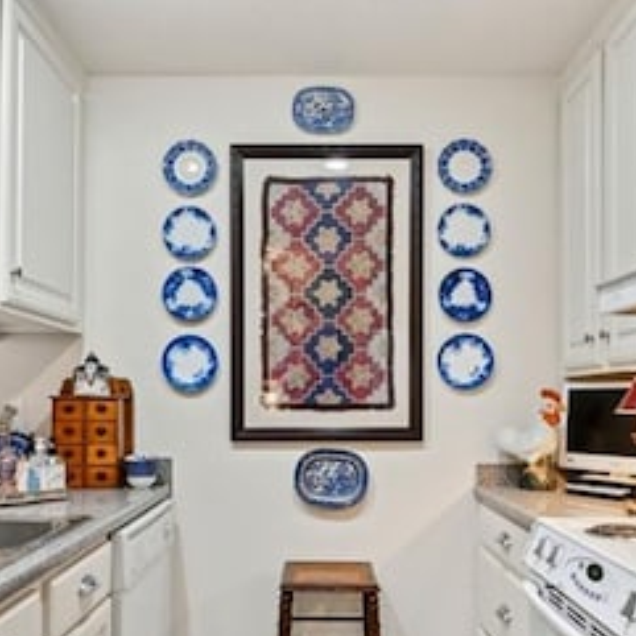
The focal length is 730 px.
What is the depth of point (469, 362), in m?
2.805
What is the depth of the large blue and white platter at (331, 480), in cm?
279.3
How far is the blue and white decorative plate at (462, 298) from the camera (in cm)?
281.1
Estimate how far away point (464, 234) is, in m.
2.814
